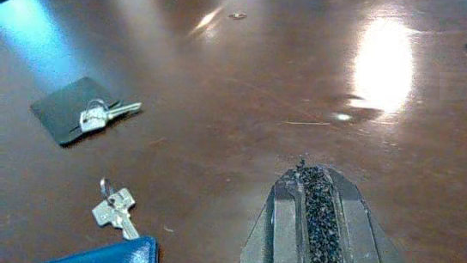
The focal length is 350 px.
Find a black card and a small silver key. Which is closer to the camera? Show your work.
Black card: at (57, 111), depth ≈ 30.7 cm
Small silver key: at (112, 211), depth ≈ 20.5 cm
Depths: 20.5 < 30.7
Answer: small silver key
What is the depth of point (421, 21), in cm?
31.5
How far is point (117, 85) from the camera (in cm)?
32.4
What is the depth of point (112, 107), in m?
0.29
